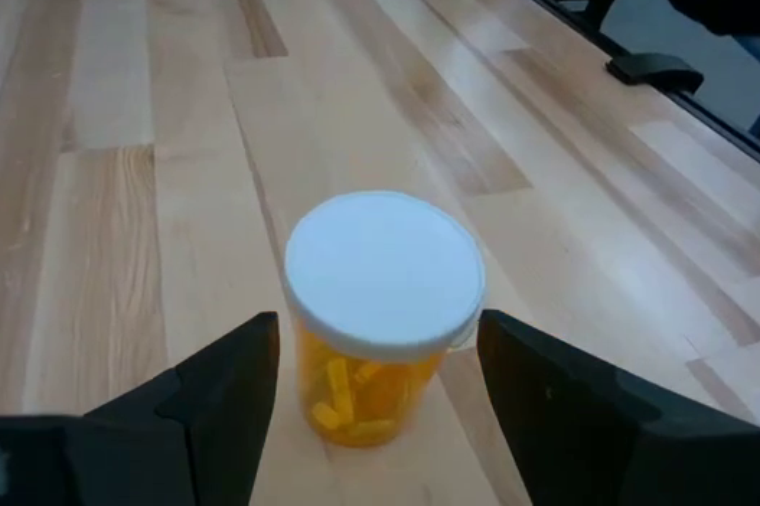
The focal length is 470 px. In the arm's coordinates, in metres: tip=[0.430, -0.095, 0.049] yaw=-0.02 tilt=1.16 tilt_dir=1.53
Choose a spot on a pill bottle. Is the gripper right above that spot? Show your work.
Pill bottle: at (384, 267)
Where the gripper would land: (384, 333)
Offset right in the picture ≈ -0.001 m
Offset up in the picture ≈ 0.005 m
Picture right, in the arm's axes = (cos(yaw), sin(yaw)) = (cos(-0.02), sin(-0.02)) = (1.000, -0.020)
Picture up, in the arm's axes = (-sin(yaw), cos(yaw)) = (0.020, 1.000)
Move = offset right × picture right + offset up × picture up = -0.001 × (1.000, -0.020) + 0.005 × (0.020, 1.000) = (-0.001, 0.005) m
Goal = tip + move = (0.430, -0.095) + (-0.001, 0.005) = (0.429, -0.090) m
Length of the move = √((-0.001)² + 0.005²) = 0.005 m
Lined up (within 0.02 m)? 0.005 < 0.02, so yes
